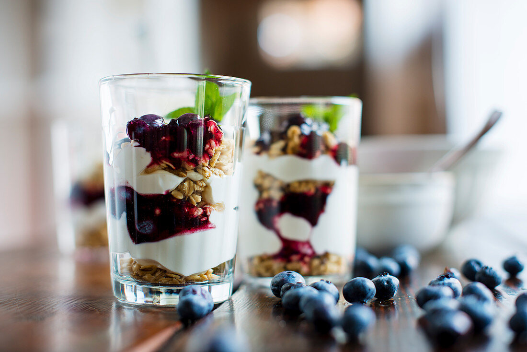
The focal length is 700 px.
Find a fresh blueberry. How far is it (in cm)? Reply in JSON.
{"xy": [448, 326], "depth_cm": 27.7}
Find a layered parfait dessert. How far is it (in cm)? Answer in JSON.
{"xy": [298, 200], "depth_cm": 37.9}
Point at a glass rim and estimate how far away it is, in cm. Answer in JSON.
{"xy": [177, 74], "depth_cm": 32.5}
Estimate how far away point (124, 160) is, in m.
0.33
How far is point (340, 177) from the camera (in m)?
0.39
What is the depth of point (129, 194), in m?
0.33
